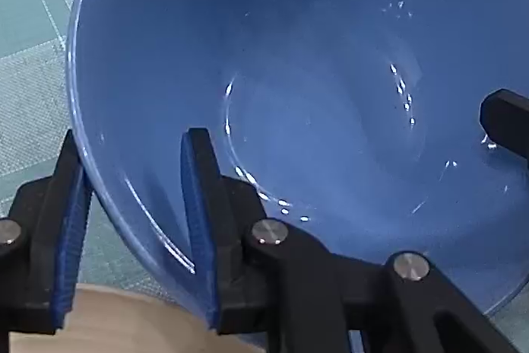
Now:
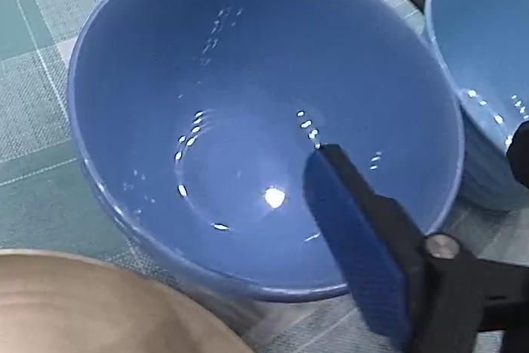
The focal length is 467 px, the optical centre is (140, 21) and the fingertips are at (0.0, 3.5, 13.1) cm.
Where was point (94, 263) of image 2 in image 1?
[113, 292]
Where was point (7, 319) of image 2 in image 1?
out of view
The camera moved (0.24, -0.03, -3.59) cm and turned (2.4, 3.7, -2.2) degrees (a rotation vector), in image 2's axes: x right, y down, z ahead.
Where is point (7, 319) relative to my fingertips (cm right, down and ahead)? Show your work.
Same point in image 1: out of view, so can't triangulate
Estimated depth ~ 16.7 cm
Right of the camera ~ -5.8 cm
Down from the camera ~ 12.9 cm
From the fingertips = (right, down, depth) - fingertips = (-5.8, 12.9, 16.7) - (0.0, 3.5, 13.1) = (-5.8, 9.4, 3.6) cm
Is that point where the fingertips would close? no
